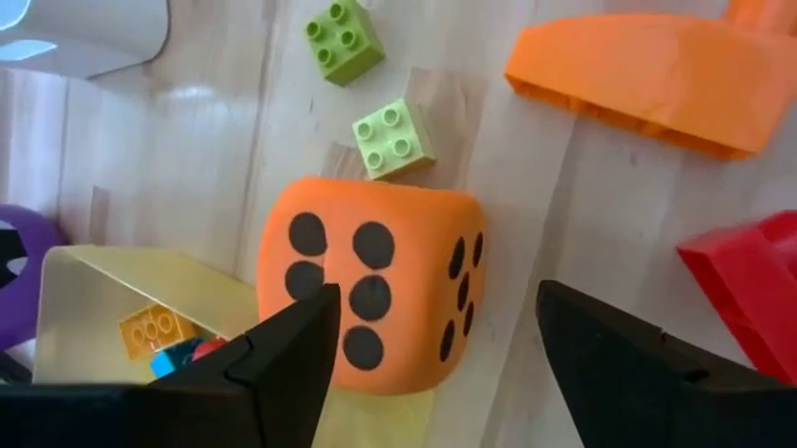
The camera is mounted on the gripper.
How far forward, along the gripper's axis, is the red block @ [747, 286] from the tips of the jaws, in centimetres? 2.7 cm
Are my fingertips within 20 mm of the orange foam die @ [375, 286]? nope
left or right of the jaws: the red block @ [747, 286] right
